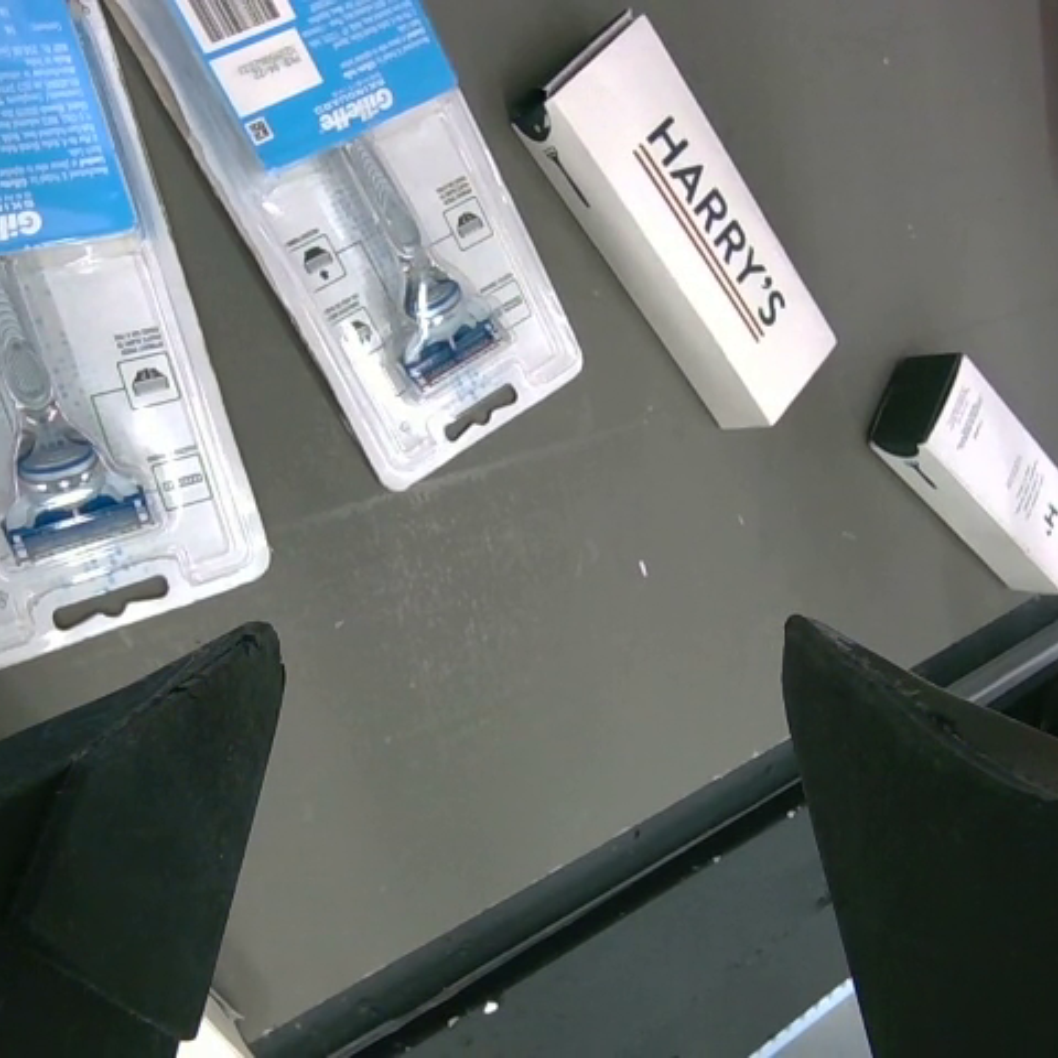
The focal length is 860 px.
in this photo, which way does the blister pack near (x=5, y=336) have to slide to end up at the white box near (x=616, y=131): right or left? right
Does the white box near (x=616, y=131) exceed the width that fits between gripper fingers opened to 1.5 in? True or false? true
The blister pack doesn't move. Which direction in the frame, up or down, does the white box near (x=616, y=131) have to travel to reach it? down
